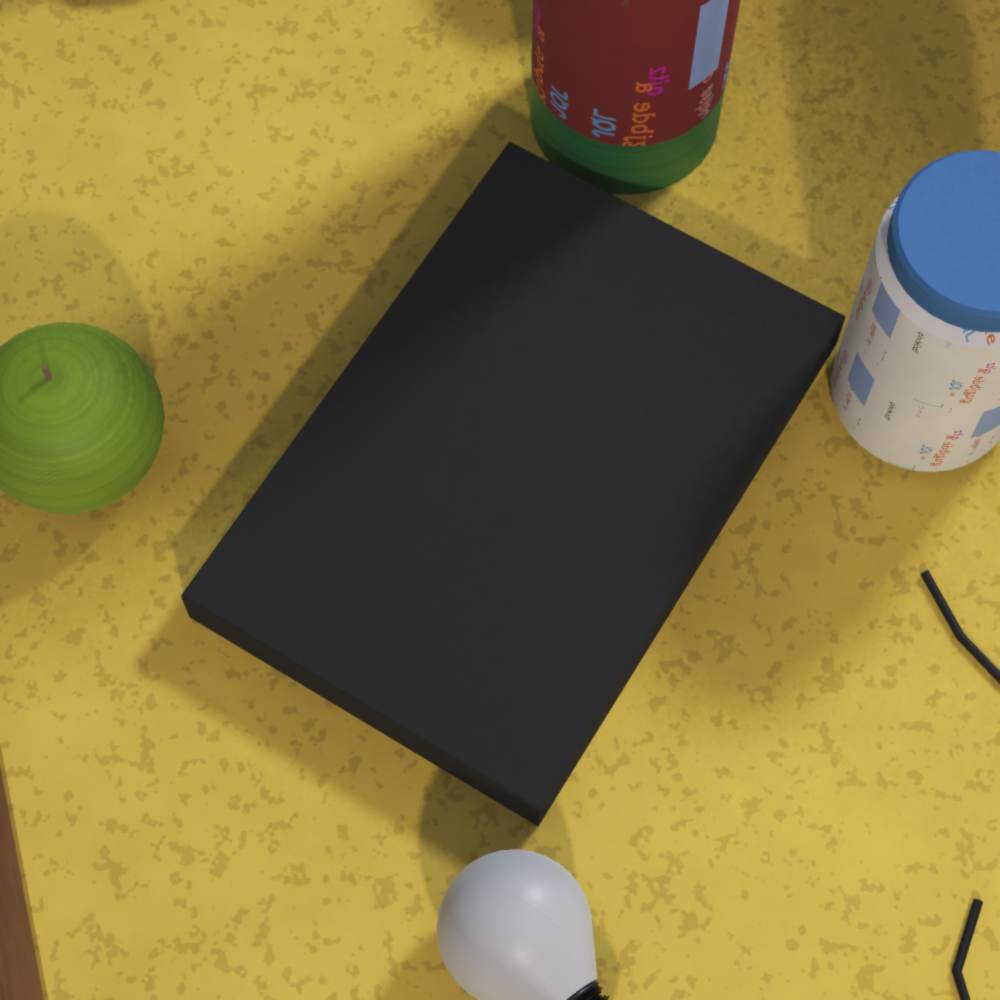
farther one between pixel 436,19 and pixel 533,793 ... Pixel 436,19
distance from the box seen at 516,478 to pixel 313,992 ... 0.222 metres
the box seen at 516,478 z-depth ... 0.840 metres
pixel 301,456 depth ... 0.843 metres
pixel 301,456–pixel 493,395 distance ... 0.085 metres
dist pixel 533,793 to pixel 436,19 ... 0.389 metres
depth at pixel 657,503 ... 0.835 metres
